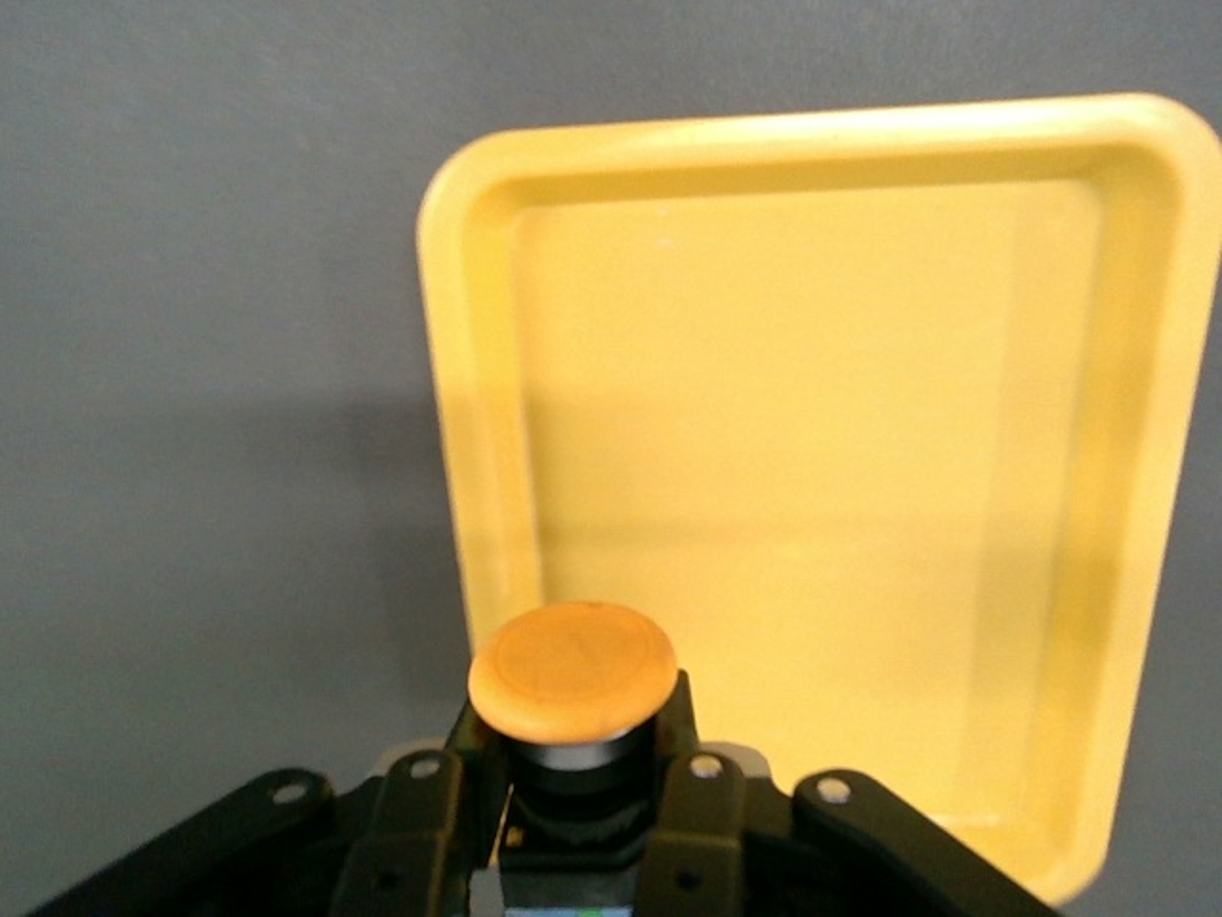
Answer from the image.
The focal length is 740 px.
**Would you mind estimating how wide the yellow-capped button at <573, 675> is, in cm?**
3.9

**distance camera the yellow-capped button at <573, 675>
Answer in cm.**
13.4

